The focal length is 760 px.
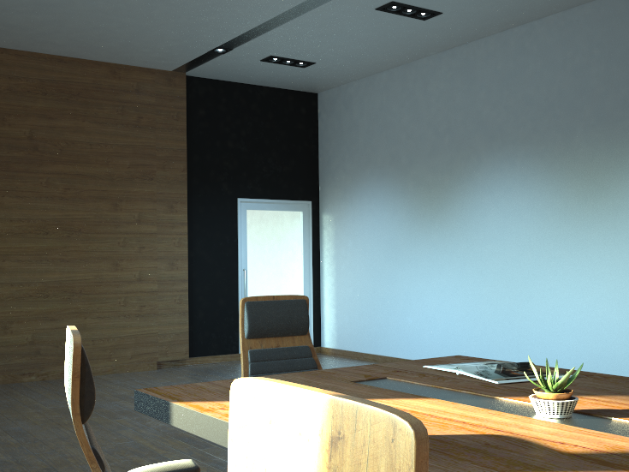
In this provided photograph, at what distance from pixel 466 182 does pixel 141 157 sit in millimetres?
3877

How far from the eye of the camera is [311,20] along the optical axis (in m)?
7.67

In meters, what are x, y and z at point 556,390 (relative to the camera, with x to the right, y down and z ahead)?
(0.75, 0.48, 2.40)

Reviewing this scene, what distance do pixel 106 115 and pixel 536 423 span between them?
25.1 ft

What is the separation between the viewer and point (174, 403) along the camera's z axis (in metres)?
2.63

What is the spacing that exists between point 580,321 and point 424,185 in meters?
2.57

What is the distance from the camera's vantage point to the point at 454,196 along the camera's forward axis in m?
8.72

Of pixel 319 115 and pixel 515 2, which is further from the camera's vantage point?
pixel 319 115

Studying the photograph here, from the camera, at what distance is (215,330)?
9800 millimetres

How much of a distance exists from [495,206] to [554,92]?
1.32 m

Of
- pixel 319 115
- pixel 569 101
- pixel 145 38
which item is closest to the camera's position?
pixel 569 101

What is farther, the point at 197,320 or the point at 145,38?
the point at 197,320

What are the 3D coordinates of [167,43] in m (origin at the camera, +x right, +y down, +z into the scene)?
(-1.62, -2.11, 8.29)

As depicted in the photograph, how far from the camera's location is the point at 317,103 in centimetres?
1091

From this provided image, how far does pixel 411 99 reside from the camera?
9.33m

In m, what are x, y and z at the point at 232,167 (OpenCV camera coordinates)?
(-1.09, -0.91, 10.05)

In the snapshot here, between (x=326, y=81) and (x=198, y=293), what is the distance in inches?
130

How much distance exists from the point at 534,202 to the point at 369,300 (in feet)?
9.33

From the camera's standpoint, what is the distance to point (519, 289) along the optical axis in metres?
7.97

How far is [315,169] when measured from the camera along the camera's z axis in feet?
35.5

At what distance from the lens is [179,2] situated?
277 inches

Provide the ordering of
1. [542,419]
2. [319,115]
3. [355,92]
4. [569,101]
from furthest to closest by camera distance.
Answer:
[319,115], [355,92], [569,101], [542,419]

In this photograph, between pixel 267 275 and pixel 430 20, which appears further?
pixel 267 275
